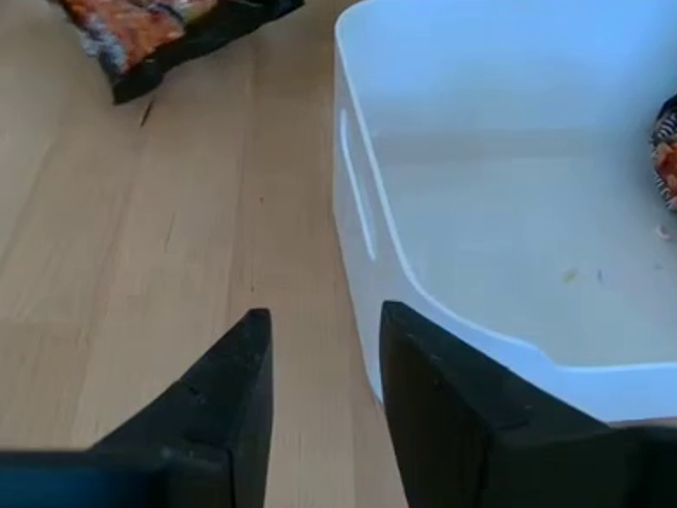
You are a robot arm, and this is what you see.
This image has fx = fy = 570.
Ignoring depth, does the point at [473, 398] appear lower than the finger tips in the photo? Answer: yes
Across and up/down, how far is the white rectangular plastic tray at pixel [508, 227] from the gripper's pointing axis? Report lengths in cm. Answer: right 9.3, down 2.1
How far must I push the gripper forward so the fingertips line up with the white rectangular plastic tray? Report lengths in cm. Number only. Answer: 12.9
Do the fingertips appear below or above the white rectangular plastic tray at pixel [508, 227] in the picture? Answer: below
